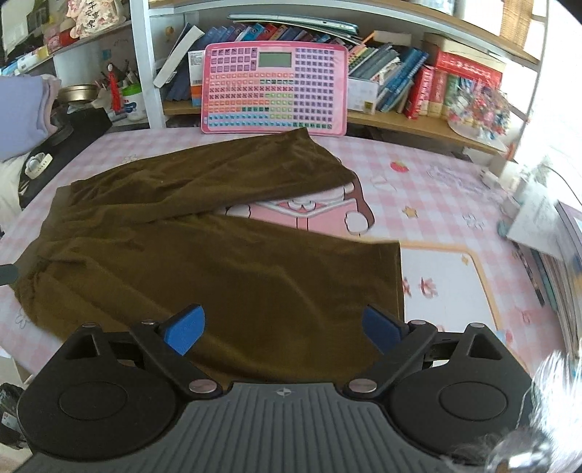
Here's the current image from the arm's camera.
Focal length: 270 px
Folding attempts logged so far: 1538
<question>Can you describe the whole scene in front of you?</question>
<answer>A dark olive-brown piece of fabric lies loosely spread over a table with a pink checked, cartoon-patterned cover. Behind it is a shelf packed with books and a pink panel covered in small keys or squares, with more items crowded along both sides. Your black gripper with blue pads is visible at the bottom.</answer>
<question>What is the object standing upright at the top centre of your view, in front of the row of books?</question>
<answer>It is a pink panel with a grid of small coloured keys or squares and a grey display-like rectangle at the top.</answer>
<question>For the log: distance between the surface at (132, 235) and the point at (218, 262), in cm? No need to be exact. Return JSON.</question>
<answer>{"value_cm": 13}</answer>
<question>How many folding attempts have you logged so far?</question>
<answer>1538 folding attempts</answer>
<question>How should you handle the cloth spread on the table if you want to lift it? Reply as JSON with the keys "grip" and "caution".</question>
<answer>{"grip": "pinch a single edge or corner of the fabric and lift slowly", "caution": "avoid catching the patterned table cover underneath"}</answer>
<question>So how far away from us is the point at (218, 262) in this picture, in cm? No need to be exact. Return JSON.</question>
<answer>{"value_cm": 29}</answer>
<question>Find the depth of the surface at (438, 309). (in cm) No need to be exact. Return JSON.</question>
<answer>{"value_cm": 26}</answer>
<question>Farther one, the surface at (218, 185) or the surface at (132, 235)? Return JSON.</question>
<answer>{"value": "surface at (218, 185)"}</answer>
